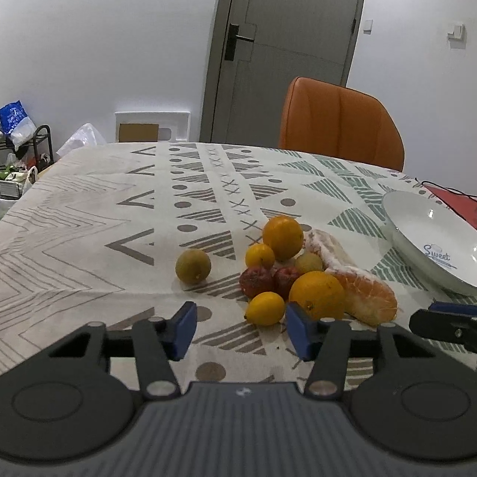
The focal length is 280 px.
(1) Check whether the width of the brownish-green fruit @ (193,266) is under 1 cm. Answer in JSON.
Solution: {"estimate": false}
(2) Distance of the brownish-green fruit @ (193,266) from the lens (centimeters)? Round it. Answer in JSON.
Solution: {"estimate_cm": 20}
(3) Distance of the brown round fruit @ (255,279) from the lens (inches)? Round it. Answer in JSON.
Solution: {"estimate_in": 8}
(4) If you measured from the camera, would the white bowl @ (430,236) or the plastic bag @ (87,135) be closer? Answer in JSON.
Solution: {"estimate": "white bowl"}
